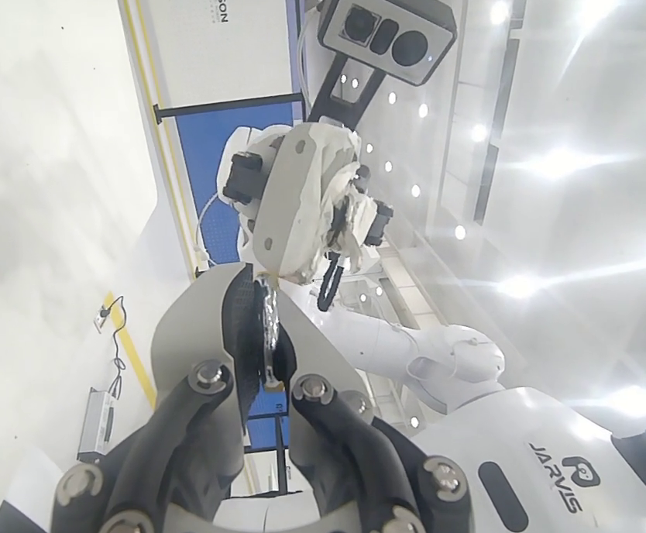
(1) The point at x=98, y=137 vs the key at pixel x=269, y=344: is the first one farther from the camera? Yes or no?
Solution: Yes
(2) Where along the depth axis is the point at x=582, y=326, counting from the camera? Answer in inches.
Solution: It's roughly 170.9 inches from the lens.
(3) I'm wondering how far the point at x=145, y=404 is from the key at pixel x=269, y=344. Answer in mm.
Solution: Roughly 2268 millimetres.
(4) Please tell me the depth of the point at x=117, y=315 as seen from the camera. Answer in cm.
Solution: Close to 184.6 centimetres.
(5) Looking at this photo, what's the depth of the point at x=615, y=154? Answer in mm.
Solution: Depth: 3862 millimetres.
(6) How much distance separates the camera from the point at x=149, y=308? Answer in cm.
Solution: The camera is 242.0 centimetres from the point at x=149, y=308.
